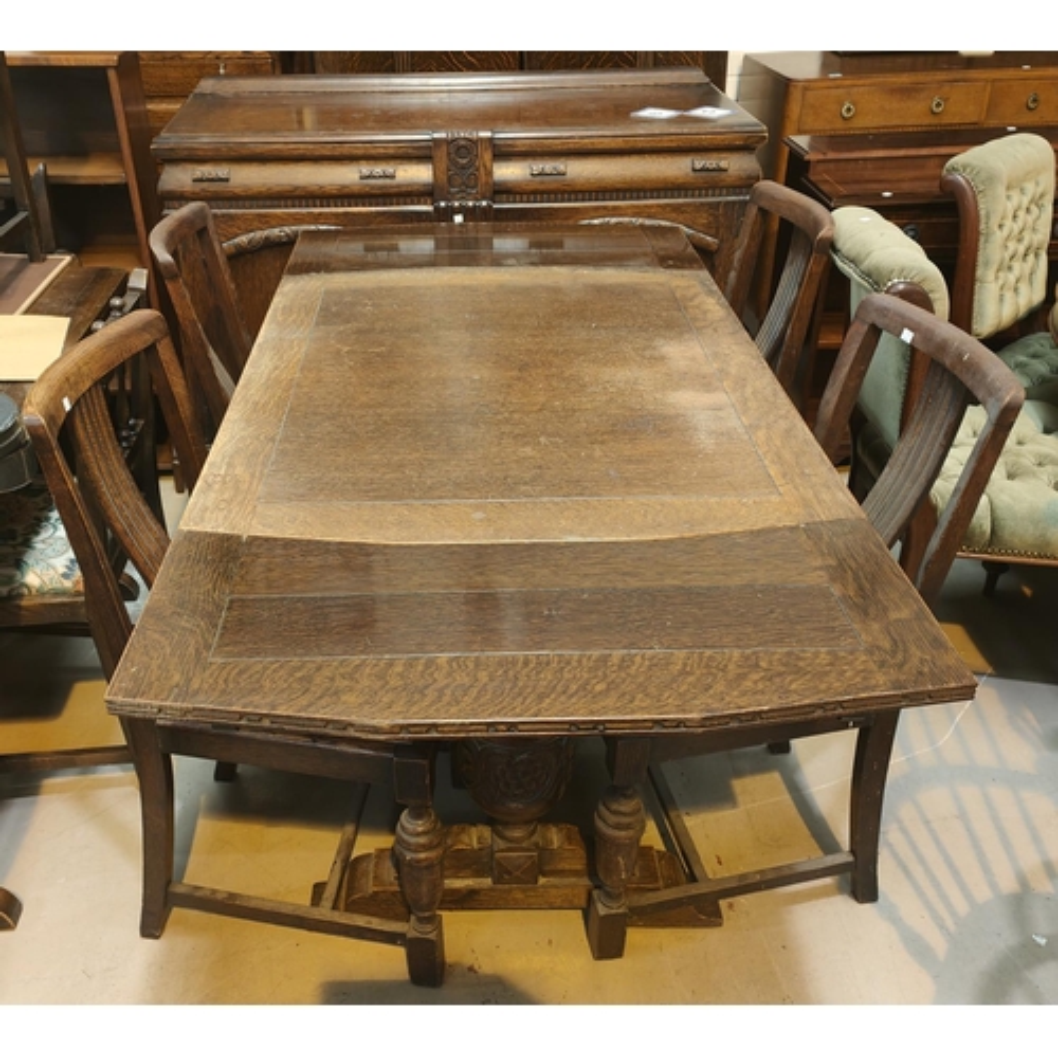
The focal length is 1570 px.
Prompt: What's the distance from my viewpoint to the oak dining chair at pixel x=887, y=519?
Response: 2.07 metres

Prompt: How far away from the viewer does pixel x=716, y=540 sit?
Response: 1.85 metres

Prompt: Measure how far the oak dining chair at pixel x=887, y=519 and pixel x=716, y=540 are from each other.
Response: 0.34 metres

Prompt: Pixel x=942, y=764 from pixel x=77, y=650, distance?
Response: 1.47 metres

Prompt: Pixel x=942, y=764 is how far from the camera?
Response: 2.50 metres

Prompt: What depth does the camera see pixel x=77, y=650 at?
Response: 2.73 metres

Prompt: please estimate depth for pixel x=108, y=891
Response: 2.25 metres

